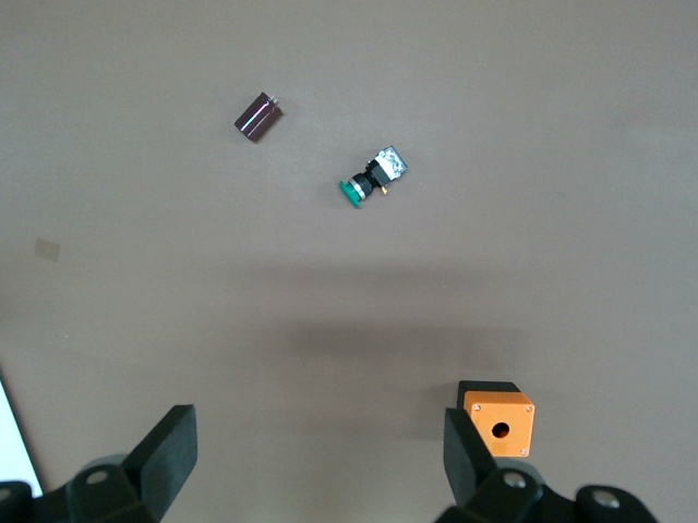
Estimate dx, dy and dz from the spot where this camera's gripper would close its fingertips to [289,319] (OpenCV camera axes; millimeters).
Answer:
(-70, 14, 387)

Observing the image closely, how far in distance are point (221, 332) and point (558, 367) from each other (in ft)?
1.485

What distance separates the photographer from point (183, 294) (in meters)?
0.544

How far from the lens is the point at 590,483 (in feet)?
1.950

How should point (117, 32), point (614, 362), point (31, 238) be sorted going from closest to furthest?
point (117, 32), point (31, 238), point (614, 362)

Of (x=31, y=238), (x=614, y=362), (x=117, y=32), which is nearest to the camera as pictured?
(x=117, y=32)

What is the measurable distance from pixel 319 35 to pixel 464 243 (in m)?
0.306

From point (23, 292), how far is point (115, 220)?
0.158 m

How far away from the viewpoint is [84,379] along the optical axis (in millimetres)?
562

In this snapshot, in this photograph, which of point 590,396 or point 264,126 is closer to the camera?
point 264,126

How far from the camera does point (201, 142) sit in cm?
51.3

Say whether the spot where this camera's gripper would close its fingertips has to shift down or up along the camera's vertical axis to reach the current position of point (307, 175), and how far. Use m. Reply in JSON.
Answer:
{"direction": "up", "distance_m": 0.167}

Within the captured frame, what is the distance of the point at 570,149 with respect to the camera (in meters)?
0.517

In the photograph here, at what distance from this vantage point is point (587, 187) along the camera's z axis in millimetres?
525

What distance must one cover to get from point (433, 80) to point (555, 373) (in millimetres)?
414

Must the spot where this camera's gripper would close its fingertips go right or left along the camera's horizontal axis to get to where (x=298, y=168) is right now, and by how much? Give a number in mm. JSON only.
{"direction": "left", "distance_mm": 55}

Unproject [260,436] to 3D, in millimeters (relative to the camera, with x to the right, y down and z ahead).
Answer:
(-126, 239, 579)

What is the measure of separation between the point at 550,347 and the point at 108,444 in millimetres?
618

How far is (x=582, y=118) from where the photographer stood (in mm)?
511

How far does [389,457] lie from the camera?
585 mm

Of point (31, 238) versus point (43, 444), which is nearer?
point (31, 238)

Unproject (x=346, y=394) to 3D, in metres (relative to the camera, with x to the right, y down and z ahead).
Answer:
(-0.007, 0.178, 0.570)

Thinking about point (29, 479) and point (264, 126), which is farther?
point (29, 479)

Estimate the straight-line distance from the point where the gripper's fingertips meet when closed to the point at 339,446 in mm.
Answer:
461

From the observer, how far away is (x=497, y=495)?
0.099 metres

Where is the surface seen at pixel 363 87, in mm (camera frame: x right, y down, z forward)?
(14, -210, 503)

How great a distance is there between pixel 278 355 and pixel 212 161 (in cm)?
26.2
